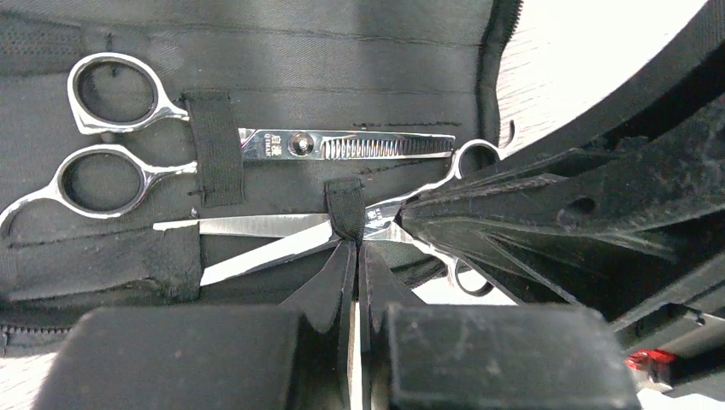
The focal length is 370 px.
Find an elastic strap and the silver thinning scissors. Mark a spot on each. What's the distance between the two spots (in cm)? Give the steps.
Elastic strap: pixel (214, 145), depth ≈ 13.6 cm
Silver thinning scissors: pixel (342, 143), depth ≈ 15.6 cm
Difference across the image ≈ 4.6 cm
Depth difference = 15.6 - 13.6 = 2.0 cm
Straight-line distance = sqrt(difference across the image^2 + depth difference^2) = sqrt(4.6^2 + 2.0^2) = 5.0 cm
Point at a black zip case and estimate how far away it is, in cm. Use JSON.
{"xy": [342, 51], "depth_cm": 15.2}
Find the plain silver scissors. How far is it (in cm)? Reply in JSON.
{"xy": [256, 226], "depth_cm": 14.7}
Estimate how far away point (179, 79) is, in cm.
13.0
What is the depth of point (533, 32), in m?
0.19
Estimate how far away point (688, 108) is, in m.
0.08
